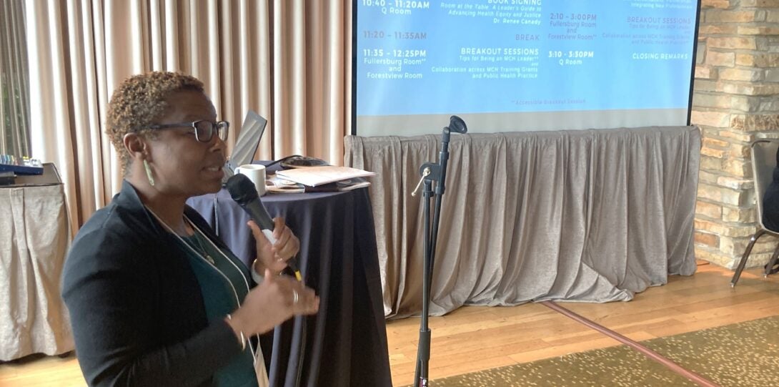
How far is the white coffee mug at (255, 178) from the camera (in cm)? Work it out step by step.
Edge pixels: (236, 167), (265, 193)
True size ~ 11.2 cm
Apparent size = sqrt((265 - 236)**2 + (193 - 167)**2) = 39 px
Focal length ~ 700 px
Distance from the camera = focal length * true size / apparent size = 700 * 11.2 / 39 = 201.0 cm
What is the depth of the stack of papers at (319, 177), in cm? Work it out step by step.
Edge pixels: (278, 177), (373, 172)
True size ~ 30.5 cm
Apparent size = sqrt((373 - 278)**2 + (177 - 172)**2) = 95 px
Distance from the camera = focal length * true size / apparent size = 700 * 30.5 / 95 = 224.7 cm
